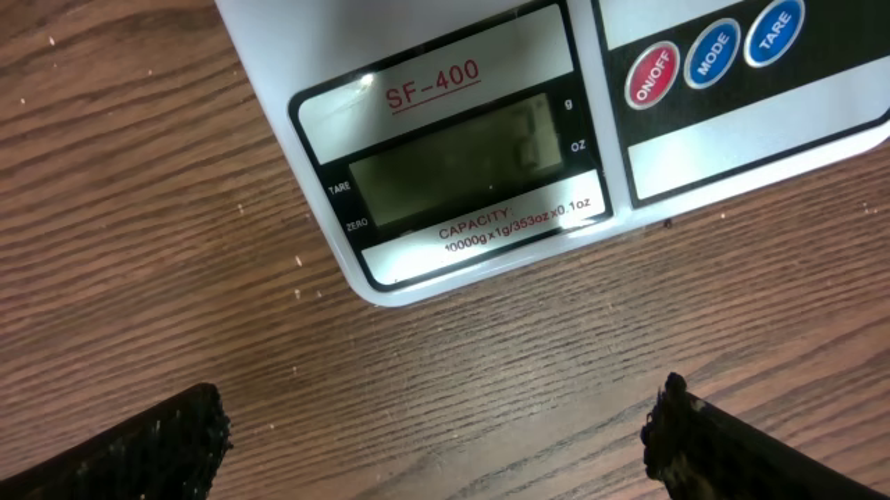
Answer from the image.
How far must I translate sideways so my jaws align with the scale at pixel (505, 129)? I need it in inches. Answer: Roughly 0.6 in right.
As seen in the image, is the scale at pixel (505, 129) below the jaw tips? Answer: No.
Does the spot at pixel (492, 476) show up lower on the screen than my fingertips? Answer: Yes.
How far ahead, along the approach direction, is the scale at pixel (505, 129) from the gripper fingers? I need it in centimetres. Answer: 4.1 cm more.
